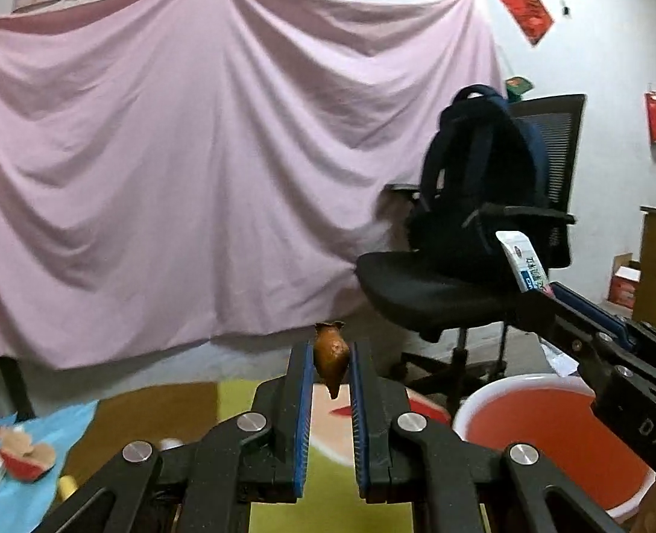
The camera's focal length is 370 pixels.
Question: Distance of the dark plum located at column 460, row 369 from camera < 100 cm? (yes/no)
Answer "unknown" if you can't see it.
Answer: unknown

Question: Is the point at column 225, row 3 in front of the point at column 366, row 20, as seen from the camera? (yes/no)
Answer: yes

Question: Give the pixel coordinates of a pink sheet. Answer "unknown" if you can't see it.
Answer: column 204, row 151

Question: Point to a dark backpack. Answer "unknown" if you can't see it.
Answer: column 482, row 175

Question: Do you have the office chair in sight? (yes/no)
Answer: yes

